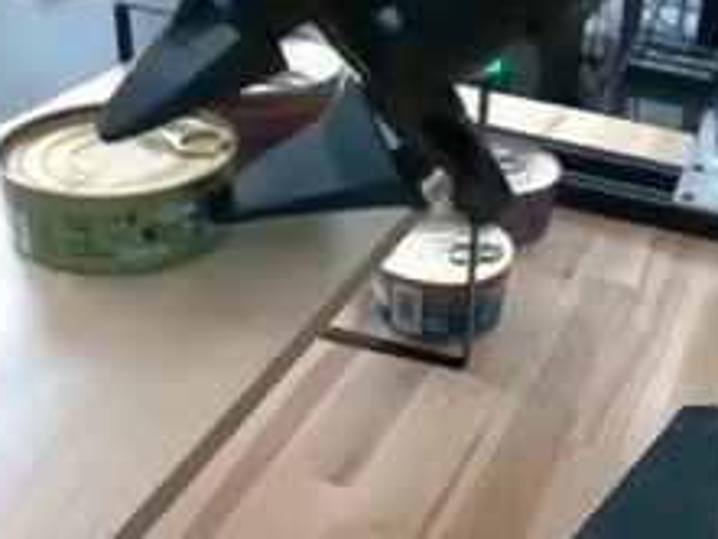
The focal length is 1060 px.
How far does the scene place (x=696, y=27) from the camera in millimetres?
2468

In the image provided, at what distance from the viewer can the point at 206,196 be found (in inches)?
16.67

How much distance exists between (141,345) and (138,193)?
5.9cm

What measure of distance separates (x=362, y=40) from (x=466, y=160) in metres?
0.08

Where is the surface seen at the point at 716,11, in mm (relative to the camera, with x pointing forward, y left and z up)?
(2370, -832, 614)

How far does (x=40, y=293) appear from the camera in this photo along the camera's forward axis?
415 mm

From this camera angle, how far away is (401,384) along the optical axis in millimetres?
606

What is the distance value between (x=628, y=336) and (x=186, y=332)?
336mm

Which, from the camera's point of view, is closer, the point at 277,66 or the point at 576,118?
the point at 277,66

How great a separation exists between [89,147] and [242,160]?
60 mm

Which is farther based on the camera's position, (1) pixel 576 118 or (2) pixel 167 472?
(1) pixel 576 118

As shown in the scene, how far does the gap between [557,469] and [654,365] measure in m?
0.12

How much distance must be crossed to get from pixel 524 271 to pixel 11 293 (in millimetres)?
373

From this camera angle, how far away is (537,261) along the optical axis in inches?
28.24

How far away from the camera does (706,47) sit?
8.044 ft

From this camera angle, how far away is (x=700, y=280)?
0.69 metres

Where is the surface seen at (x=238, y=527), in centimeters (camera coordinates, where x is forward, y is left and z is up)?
(51.6, 5.2, -12.0)

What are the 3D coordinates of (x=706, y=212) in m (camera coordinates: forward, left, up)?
(0.740, -0.252, 0.042)

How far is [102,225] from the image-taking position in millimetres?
415

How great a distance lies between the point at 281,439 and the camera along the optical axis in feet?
1.86
